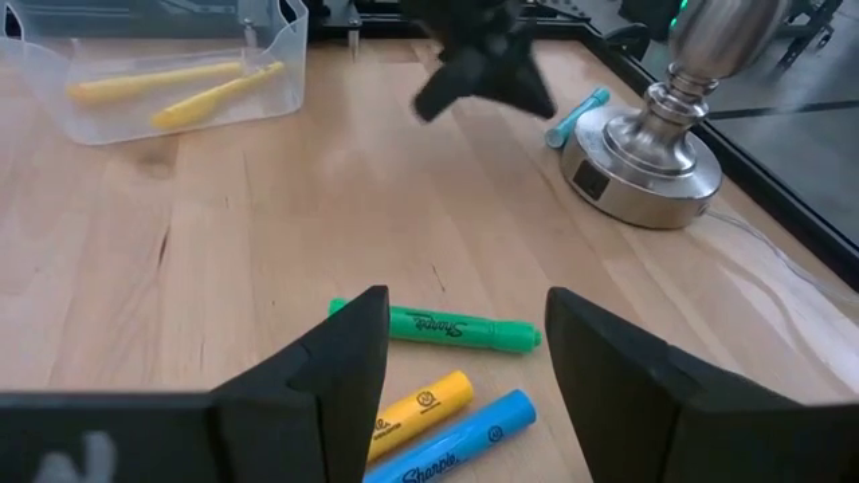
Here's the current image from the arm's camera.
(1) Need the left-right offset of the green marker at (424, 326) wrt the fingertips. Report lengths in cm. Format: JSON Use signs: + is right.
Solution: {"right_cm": -1.2}
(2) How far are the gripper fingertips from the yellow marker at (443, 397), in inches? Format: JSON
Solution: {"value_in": 4.9}
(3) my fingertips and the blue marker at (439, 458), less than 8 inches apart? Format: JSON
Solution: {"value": true}
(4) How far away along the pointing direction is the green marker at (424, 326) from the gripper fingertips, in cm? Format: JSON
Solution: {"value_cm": 11.7}
